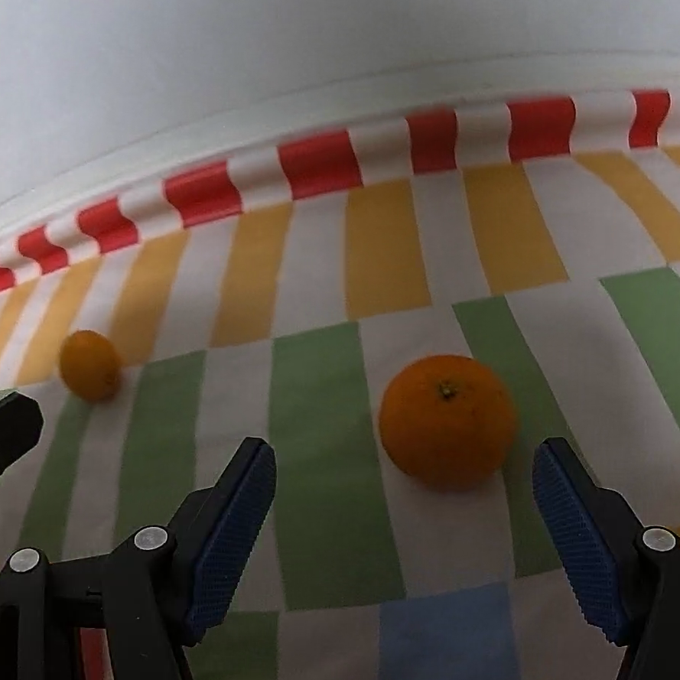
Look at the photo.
- Can you estimate how wide the larger orange at pixel (447,422) actually is?
[1] 2.2 centimeters
[2] 4.1 centimeters
- 2
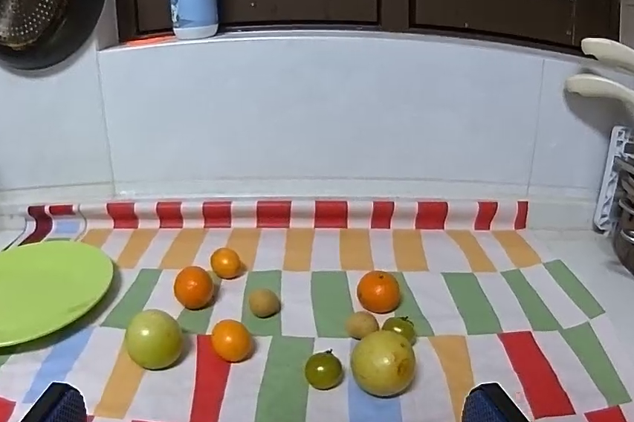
- Can you estimate how wide the big yellow-green fruit at pixel (154,339) actually is?
[1] 5.2 centimeters
[2] 3.4 centimeters
- 1
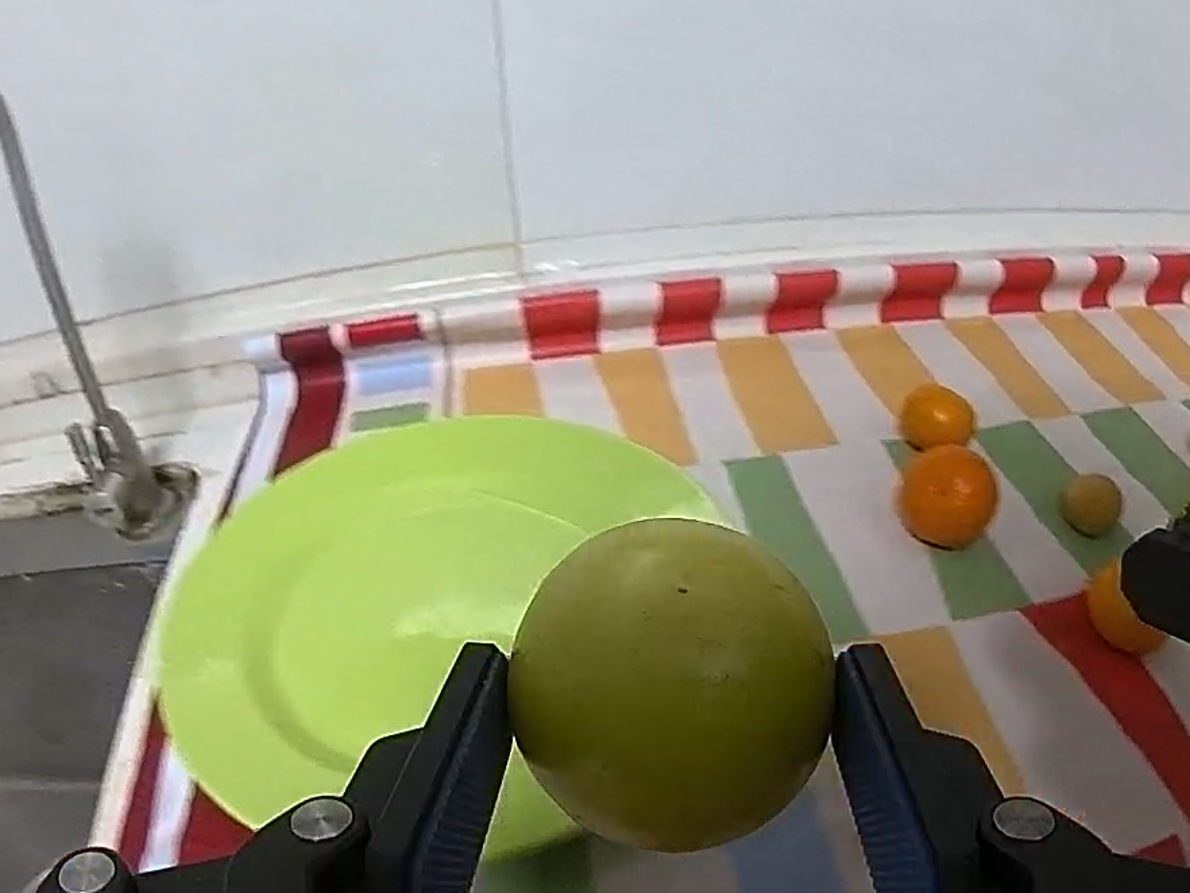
- Can you estimate how wide the large green round fruit at pixel (675,683) actually is?
[1] 4.4 centimeters
[2] 1.3 centimeters
[3] 2.4 centimeters
[4] 0.7 centimeters
- 1
